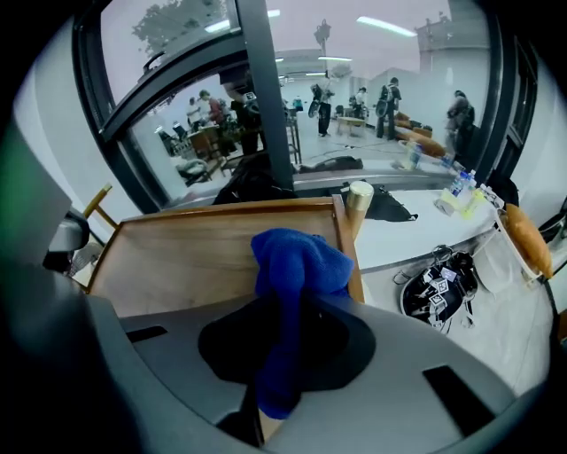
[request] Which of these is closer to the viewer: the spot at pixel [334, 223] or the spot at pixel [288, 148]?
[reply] spot at pixel [334, 223]
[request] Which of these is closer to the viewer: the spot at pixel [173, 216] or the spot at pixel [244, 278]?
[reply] spot at pixel [244, 278]
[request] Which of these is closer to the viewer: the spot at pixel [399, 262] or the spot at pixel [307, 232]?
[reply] spot at pixel [307, 232]
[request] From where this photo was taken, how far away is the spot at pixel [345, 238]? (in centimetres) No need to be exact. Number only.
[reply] 13
